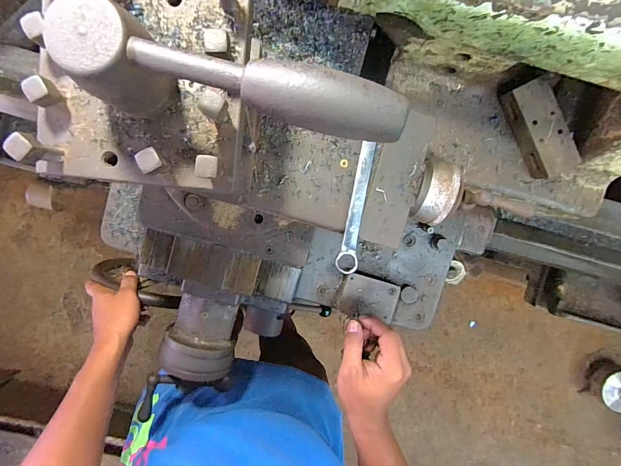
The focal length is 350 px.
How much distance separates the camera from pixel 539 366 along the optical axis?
1.47m

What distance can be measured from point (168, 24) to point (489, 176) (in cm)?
39.5

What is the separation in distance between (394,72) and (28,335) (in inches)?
69.56

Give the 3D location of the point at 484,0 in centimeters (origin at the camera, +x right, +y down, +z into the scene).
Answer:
(12.8, -17.3, 26.9)

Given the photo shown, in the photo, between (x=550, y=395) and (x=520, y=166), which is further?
(x=550, y=395)

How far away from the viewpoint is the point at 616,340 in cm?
140.7

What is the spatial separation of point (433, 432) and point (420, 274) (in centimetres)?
128.8

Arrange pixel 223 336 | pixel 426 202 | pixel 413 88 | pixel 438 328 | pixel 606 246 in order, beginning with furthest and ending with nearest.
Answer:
pixel 438 328
pixel 606 246
pixel 223 336
pixel 413 88
pixel 426 202

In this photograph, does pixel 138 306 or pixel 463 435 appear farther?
pixel 463 435

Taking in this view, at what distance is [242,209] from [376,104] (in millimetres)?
275

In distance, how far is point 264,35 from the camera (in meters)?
0.41

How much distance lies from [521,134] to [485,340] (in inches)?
49.55

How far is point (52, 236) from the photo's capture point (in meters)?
1.35

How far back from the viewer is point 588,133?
0.43 m

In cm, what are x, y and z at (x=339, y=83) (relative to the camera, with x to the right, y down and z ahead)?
(1.2, -6.7, 15.9)

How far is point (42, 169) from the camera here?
23.6 centimetres

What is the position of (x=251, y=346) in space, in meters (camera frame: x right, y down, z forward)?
(-0.250, 0.473, 1.449)

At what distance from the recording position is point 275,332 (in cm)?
66.7

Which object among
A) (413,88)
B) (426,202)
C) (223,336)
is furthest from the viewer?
(223,336)

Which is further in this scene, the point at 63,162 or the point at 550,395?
the point at 550,395

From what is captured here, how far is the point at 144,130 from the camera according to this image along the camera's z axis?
0.24 m

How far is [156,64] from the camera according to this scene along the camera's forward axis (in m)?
0.17

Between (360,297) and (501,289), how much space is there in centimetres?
120.6
